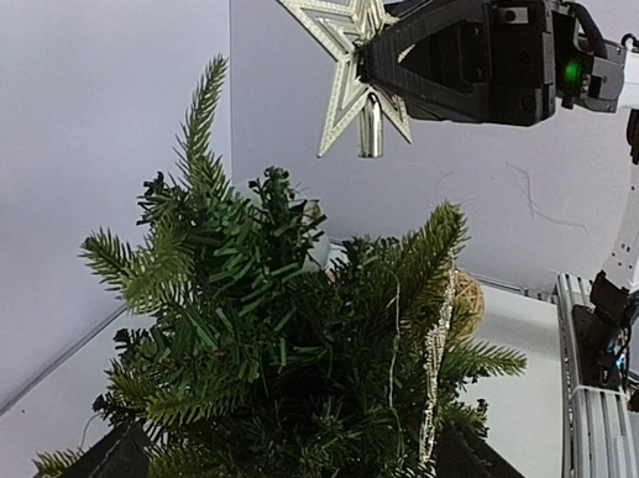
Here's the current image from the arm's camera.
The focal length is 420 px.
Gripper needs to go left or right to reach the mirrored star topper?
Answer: right
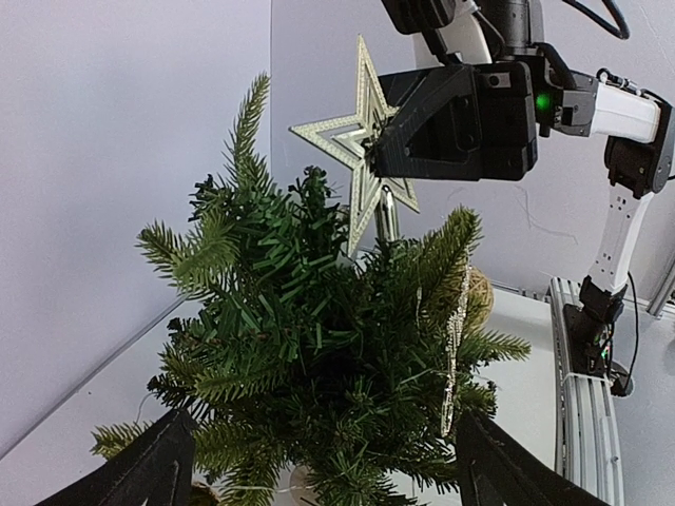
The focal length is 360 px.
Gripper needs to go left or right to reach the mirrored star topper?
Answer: right
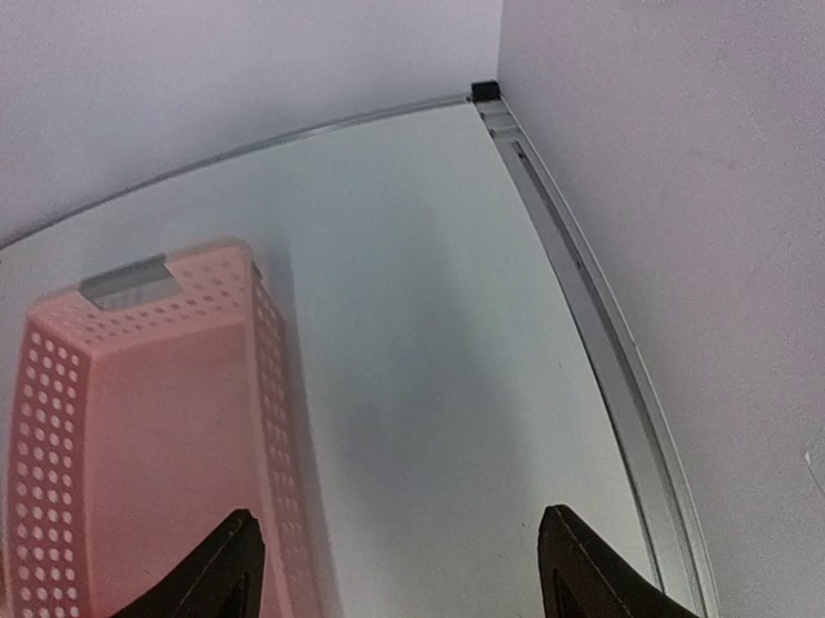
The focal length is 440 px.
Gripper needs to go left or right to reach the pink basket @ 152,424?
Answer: left
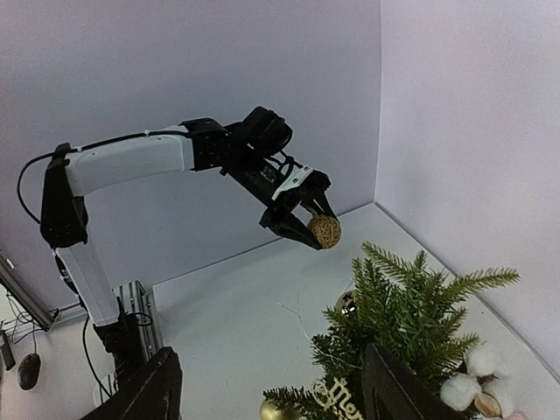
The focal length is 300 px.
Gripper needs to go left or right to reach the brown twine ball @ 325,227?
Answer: right
